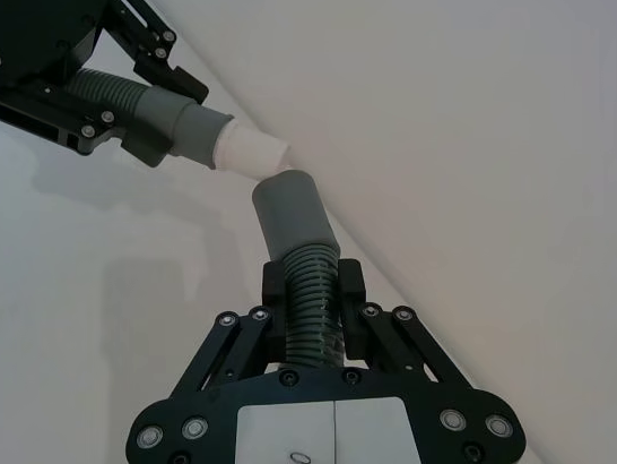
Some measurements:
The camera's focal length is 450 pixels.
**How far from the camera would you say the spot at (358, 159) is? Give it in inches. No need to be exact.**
I'd say 16 in.

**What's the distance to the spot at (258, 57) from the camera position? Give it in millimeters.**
Maybe 444 mm.

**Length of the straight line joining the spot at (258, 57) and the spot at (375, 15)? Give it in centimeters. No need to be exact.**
Just about 14 cm.

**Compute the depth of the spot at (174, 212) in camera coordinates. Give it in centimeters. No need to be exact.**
Around 32 cm.

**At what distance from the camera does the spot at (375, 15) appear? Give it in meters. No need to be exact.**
I'd estimate 0.36 m.

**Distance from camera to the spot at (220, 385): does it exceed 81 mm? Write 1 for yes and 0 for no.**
1

